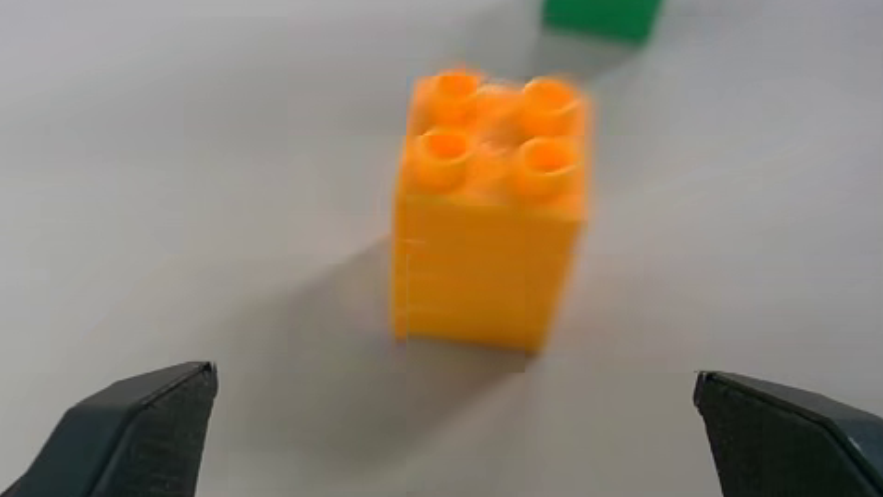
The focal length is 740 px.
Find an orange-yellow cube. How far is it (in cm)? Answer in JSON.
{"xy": [490, 199], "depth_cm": 11.7}
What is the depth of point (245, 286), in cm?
15.4
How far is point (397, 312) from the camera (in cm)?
14.1
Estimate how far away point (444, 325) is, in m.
0.14
